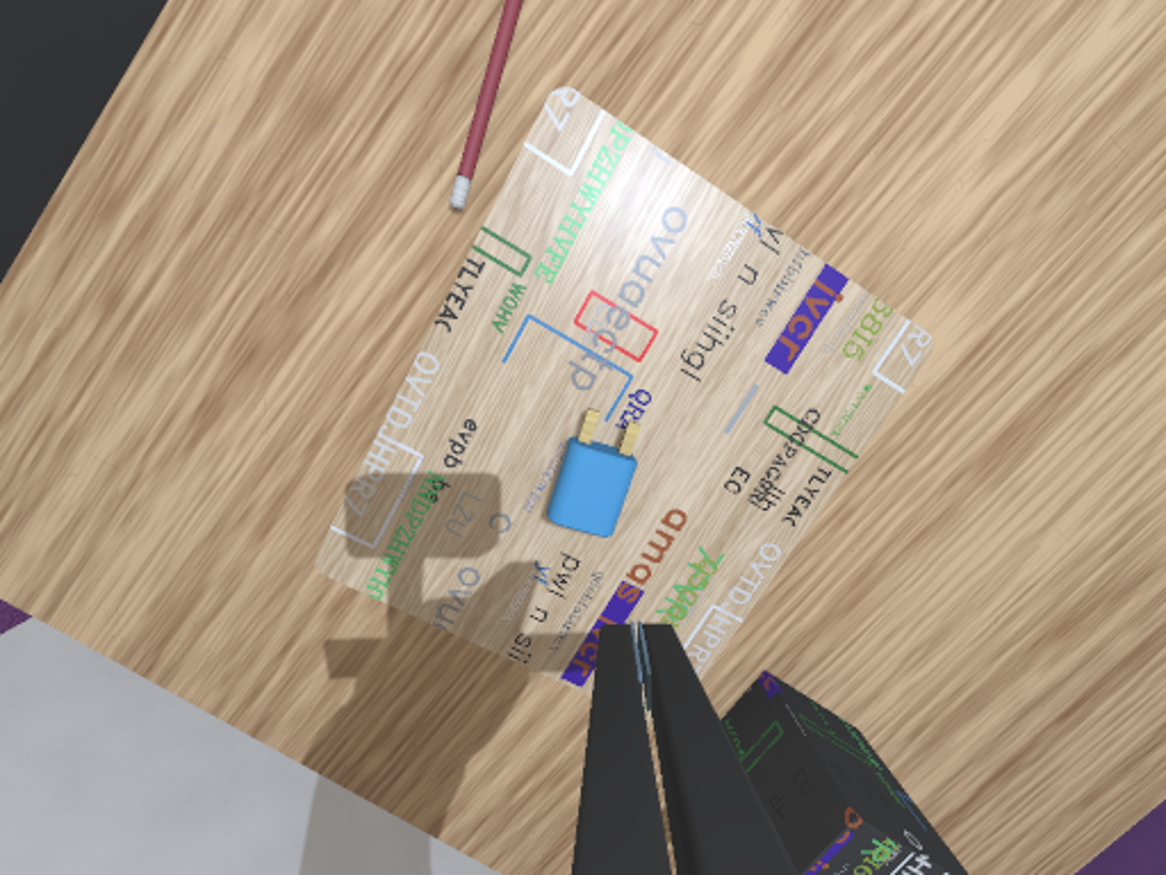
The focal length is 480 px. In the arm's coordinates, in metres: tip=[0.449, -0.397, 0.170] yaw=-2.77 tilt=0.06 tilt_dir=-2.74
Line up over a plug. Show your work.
Plug: at (593, 481)
Where the gripper would land: (590, 468)
Offset right in the image ≈ 0.002 m
Offset up in the image ≈ -0.007 m
Image right, in the arm's axes = (cos(yaw), sin(yaw)) = (cos(-2.77), sin(-2.77)) = (-0.932, -0.363)
Image up, in the arm's axes = (-sin(yaw), cos(yaw)) = (0.363, -0.932)
Move = offset right × image right + offset up × image up = 0.002 × (-0.932, -0.363) + (-0.007) × (0.363, -0.932) = (-0.004, 0.006) m
New position = tip + move = (0.449, -0.397) + (-0.004, 0.006) = (0.445, -0.391) m
Length of the move = √((-0.004)² + 0.006²) = 0.007 m
Lined up before moving (within 0.02 m)? 0.007 < 0.02, so yes
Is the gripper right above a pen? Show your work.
Pen: at (486, 103)
Where the gripper would land: (590, 468)
Offset right in the image ≈ -0.042 m
Offset up in the image ≈ 0.167 m
Image right, in the arm's axes = (cos(yaw), sin(yaw)) = (cos(-2.77), sin(-2.77)) = (-0.932, -0.363)
Image up, in the arm's axes = (-sin(yaw), cos(yaw)) = (0.363, -0.932)
Move = offset right × image right + offset up × image up = -0.042 × (-0.932, -0.363) + 0.167 × (0.363, -0.932) = (0.100, -0.140) m
New position = tip + move = (0.449, -0.397) + (0.100, -0.140) = (0.549, -0.537) m
Length of the move = √(0.100² + (-0.140)²) = 0.172 m
Lined up (within 0.02 m)? 0.172 ≥ 0.02, so no
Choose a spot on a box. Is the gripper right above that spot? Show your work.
Box: at (830, 789)
Where the gripper would land: (590, 468)
Offset right in the image ≈ 0.105 m
Offset up in the image ≈ -0.146 m
Image right, in the arm's axes = (cos(yaw), sin(yaw)) = (cos(-2.77), sin(-2.77)) = (-0.932, -0.363)
Image up, in the arm's axes = (-sin(yaw), cos(yaw)) = (0.363, -0.932)
Move = offset right × image right + offset up × image up = 0.105 × (-0.932, -0.363) + (-0.146) × (0.363, -0.932) = (-0.151, 0.098) m
New position = tip + move = (0.449, -0.397) + (-0.151, 0.098) = (0.298, -0.299) m
Length of the move = √((-0.151)² + 0.098²) = 0.180 m
Lined up (within 0.02 m)? 0.180 ≥ 0.02, so no
